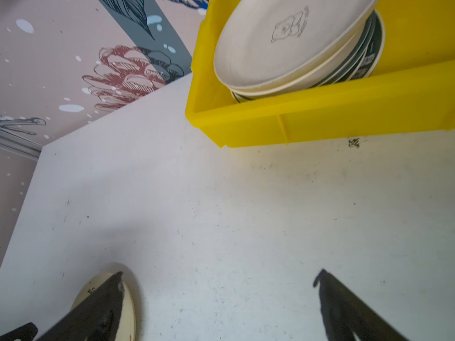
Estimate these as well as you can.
**Question:** Where's the yellow plastic bin seen at x=433, y=86 relative to you, gripper frame, all three ways?
**Answer:** That's 15.3 centimetres right, 7.5 centimetres up and 8.8 centimetres forward.

**Question:** Compared with the jaws, is the cream plate seen at x=279, y=38 on the left or the right?
**Answer:** From what I can see, right.

**Question:** wrist camera vertical offset from the tool axis to the cream plate seen at x=279, y=38
**Answer:** A correction of 11.6 centimetres up.

**Question:** In this picture, how far from the camera is the cream plate seen at x=279, y=38?
**Answer:** 24.1 centimetres from the camera.

